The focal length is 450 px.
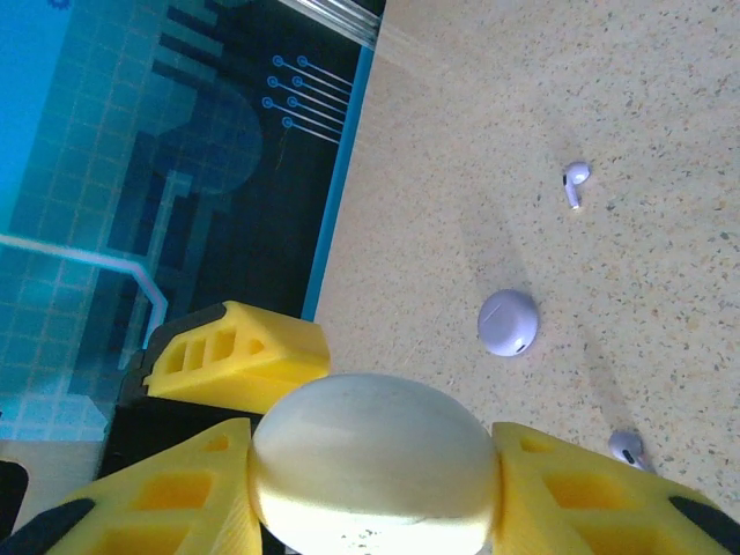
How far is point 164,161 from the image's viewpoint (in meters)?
0.664

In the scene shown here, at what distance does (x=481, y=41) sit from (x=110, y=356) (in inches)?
24.52

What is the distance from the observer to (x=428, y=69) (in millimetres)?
559

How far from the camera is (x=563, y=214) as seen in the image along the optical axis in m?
0.328

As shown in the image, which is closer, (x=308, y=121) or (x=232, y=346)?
(x=232, y=346)

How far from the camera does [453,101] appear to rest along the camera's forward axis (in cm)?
49.2

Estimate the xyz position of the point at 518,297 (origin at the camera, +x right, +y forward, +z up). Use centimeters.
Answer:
(10.6, 32.7, -1.1)

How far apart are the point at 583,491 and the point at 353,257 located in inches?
21.85

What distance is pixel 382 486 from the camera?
77 millimetres

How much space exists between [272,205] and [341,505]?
0.704m

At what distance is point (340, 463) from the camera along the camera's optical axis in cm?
7.8

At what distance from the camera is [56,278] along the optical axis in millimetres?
602

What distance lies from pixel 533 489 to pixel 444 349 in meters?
0.345

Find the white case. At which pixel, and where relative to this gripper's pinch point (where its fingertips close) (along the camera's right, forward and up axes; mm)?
(376, 464), offset (-1, -15, 3)

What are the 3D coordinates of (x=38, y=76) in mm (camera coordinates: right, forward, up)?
(-437, 588, 269)

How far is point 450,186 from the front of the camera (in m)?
0.460

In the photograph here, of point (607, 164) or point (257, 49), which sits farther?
point (257, 49)

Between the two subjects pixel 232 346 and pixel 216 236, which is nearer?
pixel 232 346
